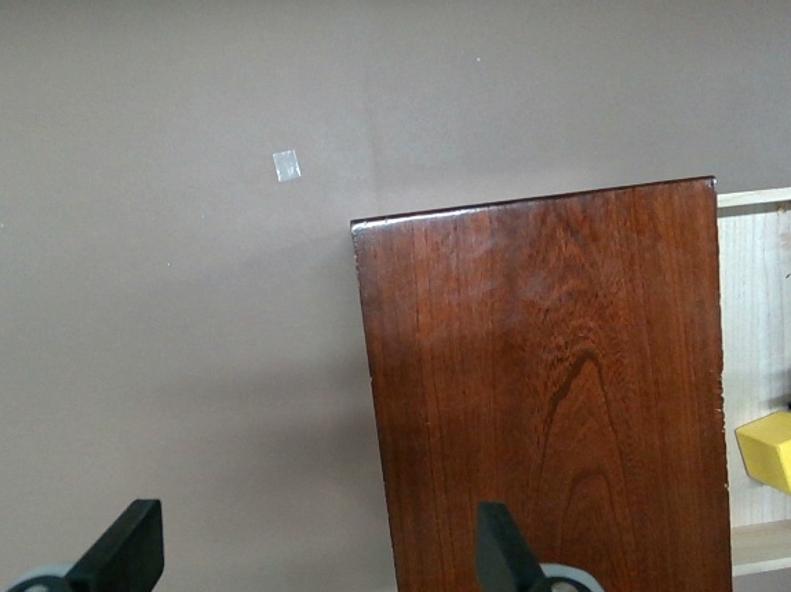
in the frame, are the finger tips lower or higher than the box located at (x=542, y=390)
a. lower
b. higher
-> a. lower
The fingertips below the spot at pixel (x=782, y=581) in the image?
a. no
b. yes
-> a. no
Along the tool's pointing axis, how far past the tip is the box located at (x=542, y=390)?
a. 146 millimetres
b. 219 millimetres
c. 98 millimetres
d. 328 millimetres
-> b. 219 millimetres
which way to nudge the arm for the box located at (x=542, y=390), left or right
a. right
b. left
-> a. right
